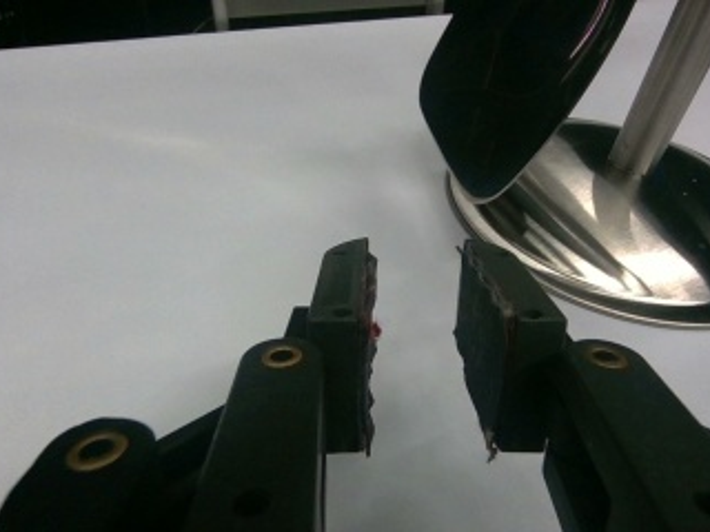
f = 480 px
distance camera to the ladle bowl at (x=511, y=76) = 14 cm
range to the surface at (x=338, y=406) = 8 cm
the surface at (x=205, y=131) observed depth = 24 cm
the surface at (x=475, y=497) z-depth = 12 cm
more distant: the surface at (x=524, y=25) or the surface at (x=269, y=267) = the surface at (x=269, y=267)
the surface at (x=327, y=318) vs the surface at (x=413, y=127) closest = the surface at (x=327, y=318)
